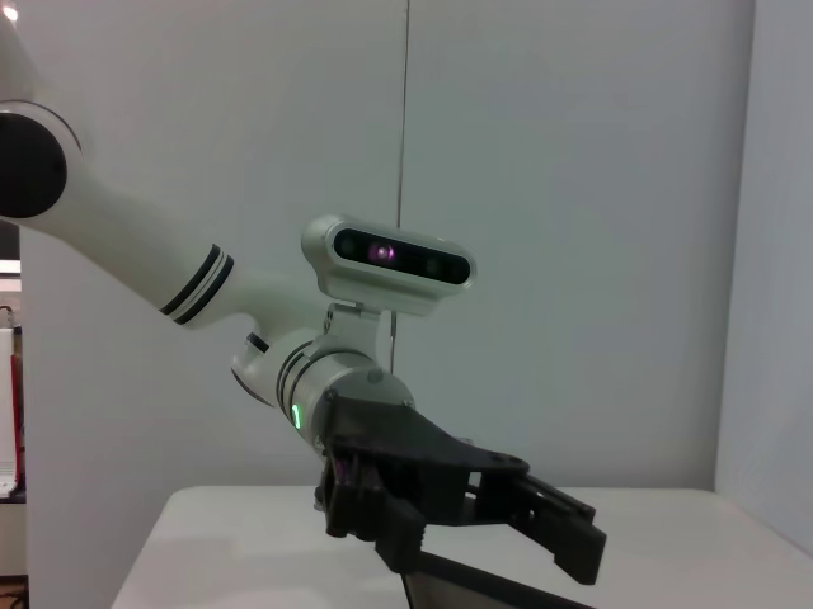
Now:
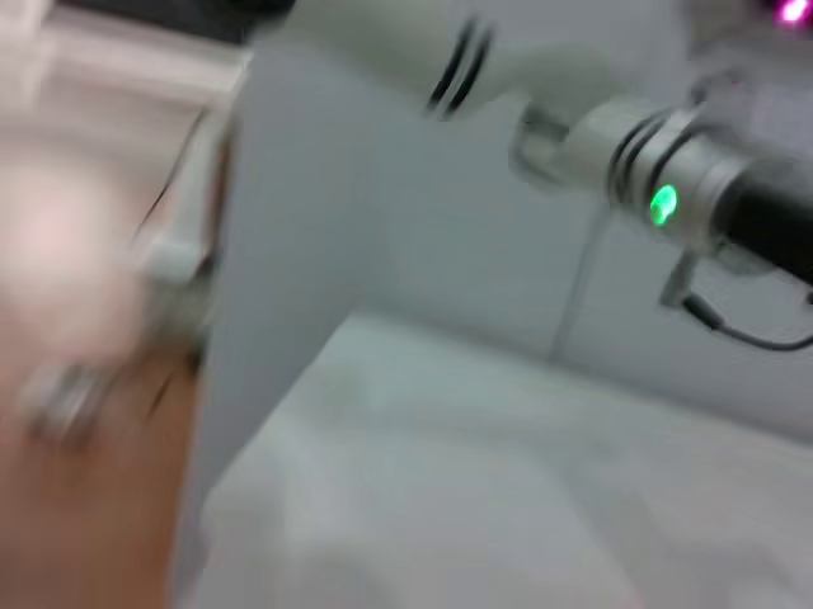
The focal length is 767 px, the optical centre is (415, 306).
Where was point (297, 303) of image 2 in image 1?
[139, 466]
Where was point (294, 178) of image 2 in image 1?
[108, 343]
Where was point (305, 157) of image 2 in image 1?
[116, 321]
